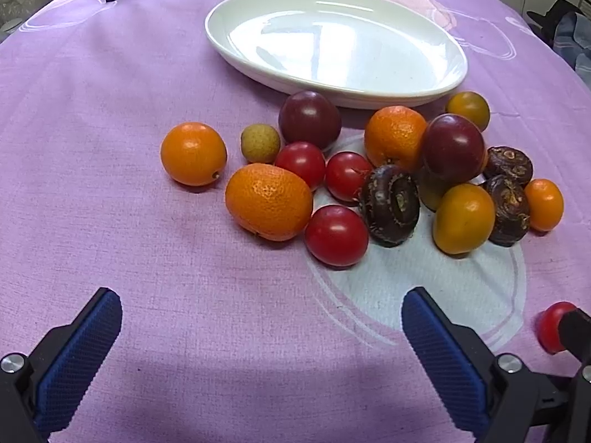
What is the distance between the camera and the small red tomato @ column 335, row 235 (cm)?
Approximately 16.0cm.
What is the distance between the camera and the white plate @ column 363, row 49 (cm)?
Approximately 31.3cm.
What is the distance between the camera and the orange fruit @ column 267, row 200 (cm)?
Approximately 15.9cm.
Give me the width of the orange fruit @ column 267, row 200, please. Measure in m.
Probably around 0.043m.
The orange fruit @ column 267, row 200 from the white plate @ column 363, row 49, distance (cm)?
23.8cm
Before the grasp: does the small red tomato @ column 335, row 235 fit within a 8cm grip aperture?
Yep.
